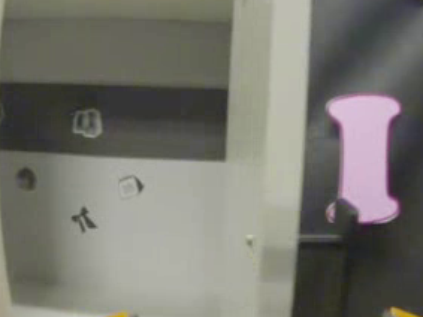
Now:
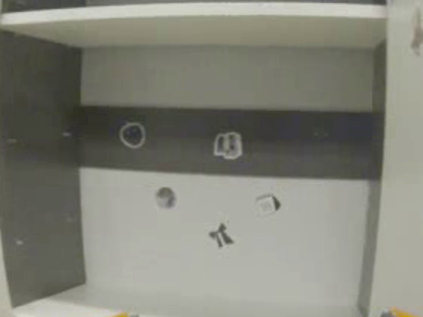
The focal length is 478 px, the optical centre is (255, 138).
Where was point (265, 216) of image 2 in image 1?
[127, 198]
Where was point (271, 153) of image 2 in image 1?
[131, 131]
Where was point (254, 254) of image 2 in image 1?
[117, 240]
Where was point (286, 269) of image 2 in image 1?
[151, 257]
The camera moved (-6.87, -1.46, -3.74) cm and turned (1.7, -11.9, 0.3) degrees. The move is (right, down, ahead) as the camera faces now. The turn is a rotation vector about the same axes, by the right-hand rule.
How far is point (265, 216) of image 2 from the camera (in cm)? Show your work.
Same point in image 1: (127, 198)
Lens distortion: too large to triangulate
Estimated depth: about 85.9 cm
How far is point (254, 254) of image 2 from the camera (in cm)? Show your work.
Same point in image 1: (117, 240)
Lens distortion: too large to triangulate
Estimated depth: about 86.6 cm
